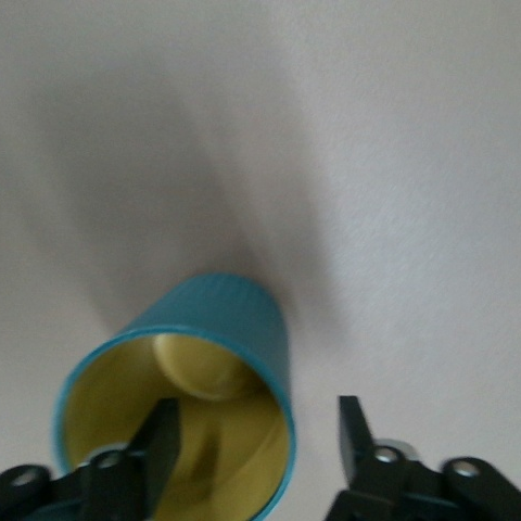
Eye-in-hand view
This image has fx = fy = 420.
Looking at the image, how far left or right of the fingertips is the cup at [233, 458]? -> Left 10 mm
